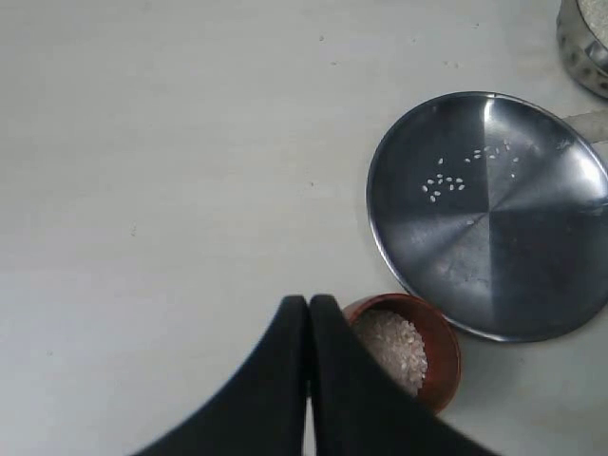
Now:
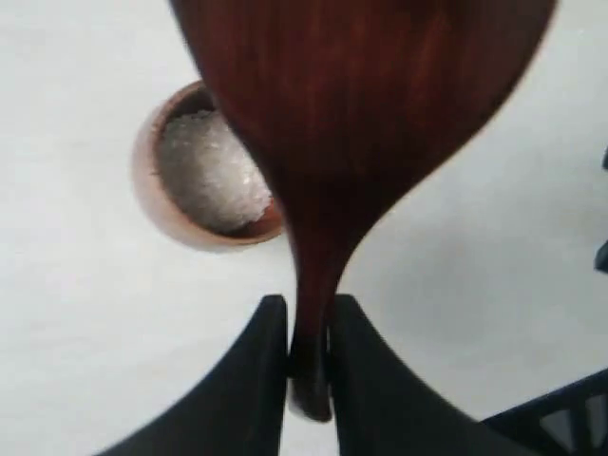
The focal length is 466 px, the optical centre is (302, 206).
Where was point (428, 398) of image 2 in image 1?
on the gripper
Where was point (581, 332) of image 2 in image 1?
out of view
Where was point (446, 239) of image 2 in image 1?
[596, 418]
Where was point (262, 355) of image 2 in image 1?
on the gripper
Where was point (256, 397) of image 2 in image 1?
on the gripper
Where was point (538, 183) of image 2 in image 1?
out of view
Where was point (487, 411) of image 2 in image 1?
out of view
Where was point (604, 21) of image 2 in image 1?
out of view
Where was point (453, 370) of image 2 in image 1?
out of view
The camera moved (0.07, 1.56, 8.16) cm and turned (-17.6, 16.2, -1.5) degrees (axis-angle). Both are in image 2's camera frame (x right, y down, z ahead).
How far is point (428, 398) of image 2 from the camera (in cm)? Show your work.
Same point in image 1: it moves with the camera, so can't triangulate
Depth ~ 7.2 cm
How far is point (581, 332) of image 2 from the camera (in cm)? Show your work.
Same point in image 1: out of view, so can't triangulate
Depth ~ 35.5 cm
